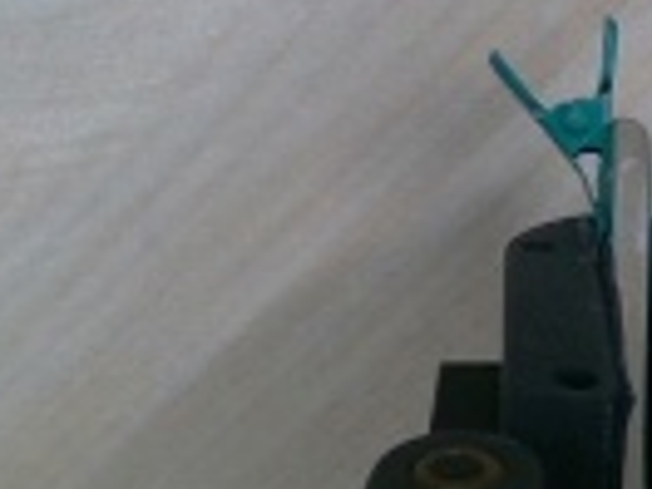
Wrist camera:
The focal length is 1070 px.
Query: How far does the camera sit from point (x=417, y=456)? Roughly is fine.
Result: 8 centimetres
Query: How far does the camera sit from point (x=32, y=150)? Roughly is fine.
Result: 13 centimetres
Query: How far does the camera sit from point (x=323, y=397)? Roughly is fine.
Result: 13 centimetres
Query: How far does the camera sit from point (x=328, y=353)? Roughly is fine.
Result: 13 centimetres
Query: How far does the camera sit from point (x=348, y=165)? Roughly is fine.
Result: 13 centimetres
